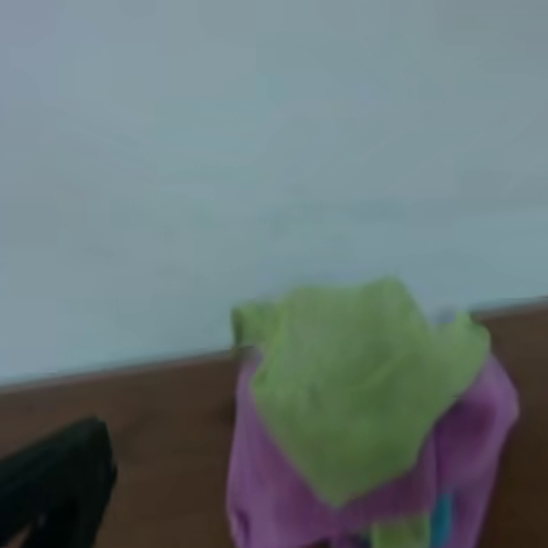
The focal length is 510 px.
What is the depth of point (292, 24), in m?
0.38
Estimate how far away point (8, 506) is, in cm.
6.7
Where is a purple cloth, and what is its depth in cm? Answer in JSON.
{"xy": [281, 519], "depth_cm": 33.8}
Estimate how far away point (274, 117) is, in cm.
41.0
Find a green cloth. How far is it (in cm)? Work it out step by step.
Pixel: (364, 373)
Opposite edges: (260, 414), (487, 345)
Size in pixels = sqrt((487 - 260)^2 + (414 - 345)^2) = 237 px
True size ≈ 16.0 cm
Depth = focal length * true size / size in pixels = 510 * 16.0 / 237 = 34.4 cm
